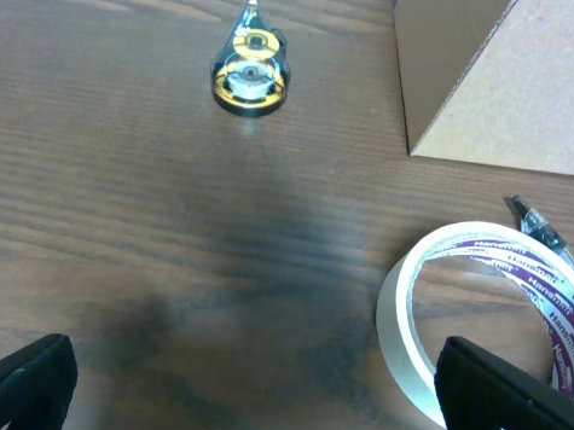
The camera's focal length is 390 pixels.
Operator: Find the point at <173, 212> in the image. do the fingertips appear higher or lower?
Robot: lower
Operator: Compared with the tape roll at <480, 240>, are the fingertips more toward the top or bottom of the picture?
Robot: bottom
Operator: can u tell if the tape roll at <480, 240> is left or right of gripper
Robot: right
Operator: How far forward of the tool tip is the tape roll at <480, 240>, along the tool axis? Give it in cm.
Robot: 8.8
